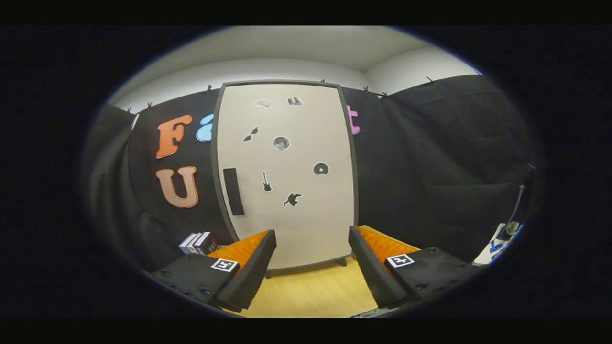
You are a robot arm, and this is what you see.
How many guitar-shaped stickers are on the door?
There is one guitar-shaped sticker on the door.
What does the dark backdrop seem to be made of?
Black fabric
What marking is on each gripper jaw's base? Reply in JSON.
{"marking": "black and white square fiducial tag"}
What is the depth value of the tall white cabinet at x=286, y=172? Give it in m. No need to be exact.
0.41 m
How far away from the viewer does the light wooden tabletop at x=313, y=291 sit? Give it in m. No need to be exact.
0.42 m
